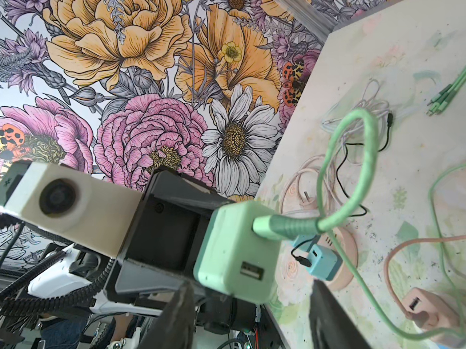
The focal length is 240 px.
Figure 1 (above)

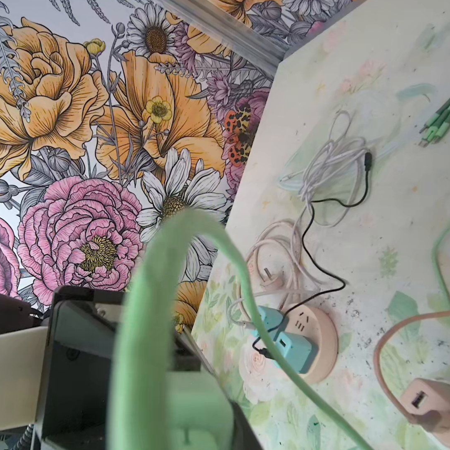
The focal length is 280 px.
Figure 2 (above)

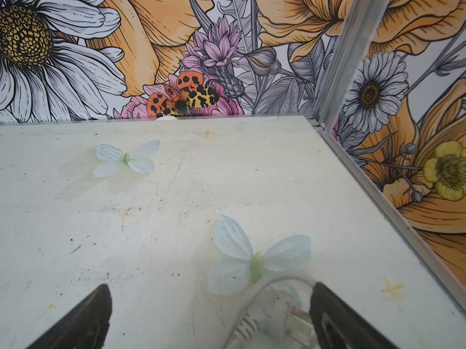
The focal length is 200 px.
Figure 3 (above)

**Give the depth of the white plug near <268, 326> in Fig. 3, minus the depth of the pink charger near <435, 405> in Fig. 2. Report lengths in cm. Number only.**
-4.9

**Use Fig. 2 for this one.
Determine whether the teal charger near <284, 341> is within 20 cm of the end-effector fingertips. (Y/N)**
N.

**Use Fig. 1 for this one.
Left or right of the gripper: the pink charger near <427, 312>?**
right

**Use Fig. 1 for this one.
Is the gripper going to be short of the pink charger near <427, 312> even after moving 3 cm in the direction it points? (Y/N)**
Y.

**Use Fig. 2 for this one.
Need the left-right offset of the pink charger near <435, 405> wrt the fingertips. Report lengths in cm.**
18.0 right

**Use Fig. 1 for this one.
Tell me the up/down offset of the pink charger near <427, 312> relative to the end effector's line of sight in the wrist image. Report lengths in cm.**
12.7 down

